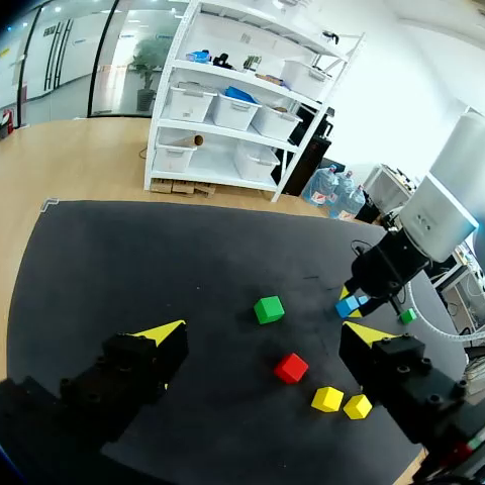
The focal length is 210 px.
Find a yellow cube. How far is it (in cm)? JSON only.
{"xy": [328, 398], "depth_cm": 22.6}
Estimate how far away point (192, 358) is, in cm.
23.0
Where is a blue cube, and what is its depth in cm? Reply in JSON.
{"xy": [349, 303], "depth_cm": 36.3}
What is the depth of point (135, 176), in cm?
145.6
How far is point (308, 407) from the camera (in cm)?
23.4
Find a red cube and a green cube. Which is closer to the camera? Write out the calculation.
Red cube: at (292, 366), depth ≈ 24.6 cm
Green cube: at (268, 308), depth ≈ 29.3 cm
Depths: 24.6 < 29.3
Answer: red cube
